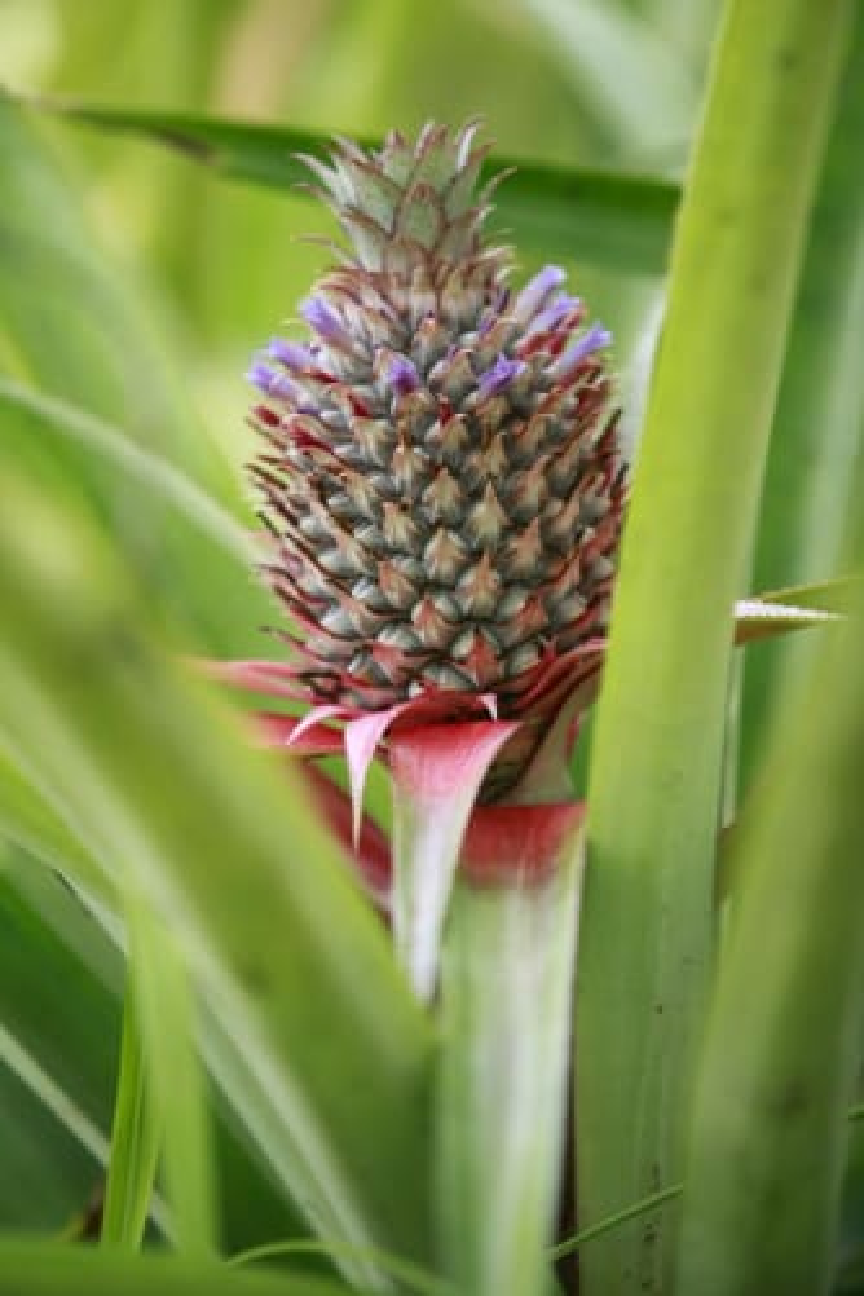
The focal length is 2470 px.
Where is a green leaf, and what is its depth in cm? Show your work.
Pixel: (521, 197)
Edges: (29, 99), (671, 228)
Size in pixels = √((671 − 29)² + (228 − 99)²) = 655 px
Physical size ≈ 16.3 cm
Distance from the camera = focal length × physical size / size in pixels = 2470 × 16.3 / 655 = 61.5 cm
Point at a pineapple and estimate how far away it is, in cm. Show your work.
Pixel: (438, 461)
Edges: (407, 140), (485, 798)
Size in pixels = √((485 − 407)² + (798 − 140)²) = 663 px
Physical size ≈ 14.1 cm
Distance from the camera = focal length × physical size / size in pixels = 2470 × 14.1 / 663 = 52.5 cm
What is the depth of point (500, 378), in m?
0.511
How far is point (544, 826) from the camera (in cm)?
48.1
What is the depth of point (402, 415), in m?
0.518
